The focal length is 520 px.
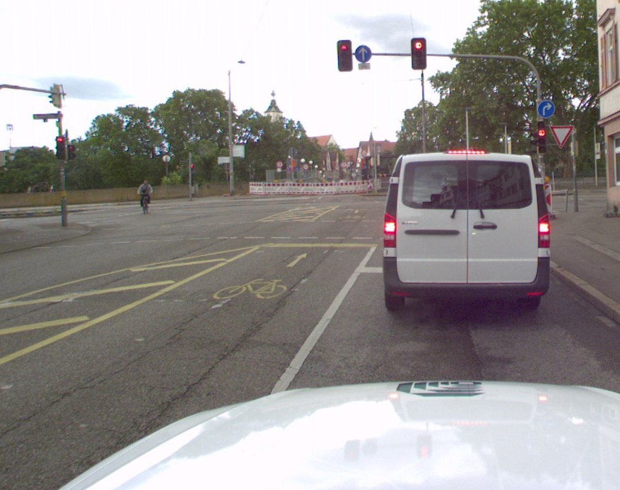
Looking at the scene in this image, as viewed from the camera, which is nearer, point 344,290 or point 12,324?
point 12,324

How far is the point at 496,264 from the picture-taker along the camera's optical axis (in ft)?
17.3

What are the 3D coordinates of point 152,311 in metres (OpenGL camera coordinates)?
(-1.76, -0.74, -7.01)

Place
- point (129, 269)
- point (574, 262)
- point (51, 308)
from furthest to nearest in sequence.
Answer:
point (129, 269) > point (574, 262) > point (51, 308)

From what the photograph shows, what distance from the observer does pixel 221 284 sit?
850 centimetres

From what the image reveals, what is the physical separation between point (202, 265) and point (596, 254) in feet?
24.2

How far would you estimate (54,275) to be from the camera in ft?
34.0

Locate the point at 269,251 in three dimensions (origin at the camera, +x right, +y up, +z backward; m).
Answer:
(-0.73, -0.11, -11.72)

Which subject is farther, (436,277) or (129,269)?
(129,269)

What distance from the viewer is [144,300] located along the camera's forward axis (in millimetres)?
7673

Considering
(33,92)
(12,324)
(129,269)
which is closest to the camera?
(12,324)

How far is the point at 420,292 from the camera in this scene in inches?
212

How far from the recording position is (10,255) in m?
14.6

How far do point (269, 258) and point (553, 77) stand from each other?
37846 mm

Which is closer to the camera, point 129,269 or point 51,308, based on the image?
point 51,308

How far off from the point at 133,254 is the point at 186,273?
3.25 meters

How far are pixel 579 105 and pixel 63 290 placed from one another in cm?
4662

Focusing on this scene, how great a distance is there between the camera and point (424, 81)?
43.5m

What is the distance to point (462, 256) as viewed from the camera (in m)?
5.28

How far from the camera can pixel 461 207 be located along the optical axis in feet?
17.4

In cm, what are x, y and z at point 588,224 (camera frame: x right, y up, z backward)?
(815, 52, -1389)

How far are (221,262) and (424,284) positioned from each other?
5.73 m

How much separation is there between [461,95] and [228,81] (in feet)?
68.3
